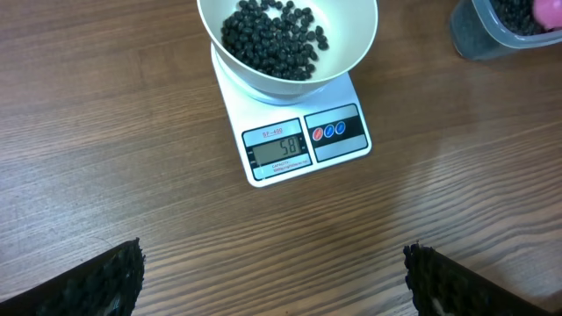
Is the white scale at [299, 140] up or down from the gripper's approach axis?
down
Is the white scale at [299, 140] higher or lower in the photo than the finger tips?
higher
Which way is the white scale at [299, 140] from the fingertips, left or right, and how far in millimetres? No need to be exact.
right by 19
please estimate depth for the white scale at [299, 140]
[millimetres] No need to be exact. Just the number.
318
